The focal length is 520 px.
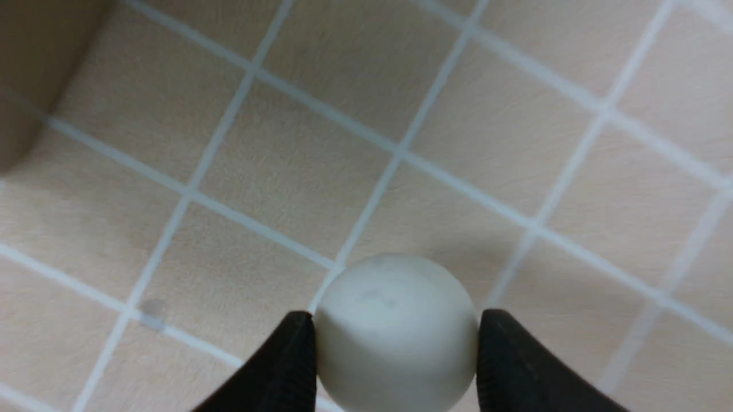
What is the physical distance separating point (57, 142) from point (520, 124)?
137 millimetres

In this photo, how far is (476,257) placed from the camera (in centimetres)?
16.6

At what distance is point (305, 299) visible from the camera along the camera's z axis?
16.2cm

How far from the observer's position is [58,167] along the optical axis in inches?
5.92

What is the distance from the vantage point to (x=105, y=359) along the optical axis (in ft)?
0.521

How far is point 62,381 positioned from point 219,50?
0.362ft

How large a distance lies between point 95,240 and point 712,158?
19.4 centimetres

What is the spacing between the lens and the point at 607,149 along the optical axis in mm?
165

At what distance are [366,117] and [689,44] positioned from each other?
10.4 centimetres

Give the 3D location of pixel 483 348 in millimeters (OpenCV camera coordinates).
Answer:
(22, 28, 108)

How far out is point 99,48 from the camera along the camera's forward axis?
0.482 feet

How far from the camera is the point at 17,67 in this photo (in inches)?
5.39

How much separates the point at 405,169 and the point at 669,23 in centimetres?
9.4

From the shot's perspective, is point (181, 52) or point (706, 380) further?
point (706, 380)

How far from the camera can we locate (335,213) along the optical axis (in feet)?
0.524

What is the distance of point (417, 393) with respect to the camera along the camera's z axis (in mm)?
103

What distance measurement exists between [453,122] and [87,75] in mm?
106

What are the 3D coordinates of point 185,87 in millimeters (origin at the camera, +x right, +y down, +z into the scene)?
(-56, -37, 151)

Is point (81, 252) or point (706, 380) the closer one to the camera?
point (81, 252)

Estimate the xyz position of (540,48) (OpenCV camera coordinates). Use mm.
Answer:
(50, -51, 159)

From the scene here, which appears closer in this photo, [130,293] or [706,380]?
[130,293]
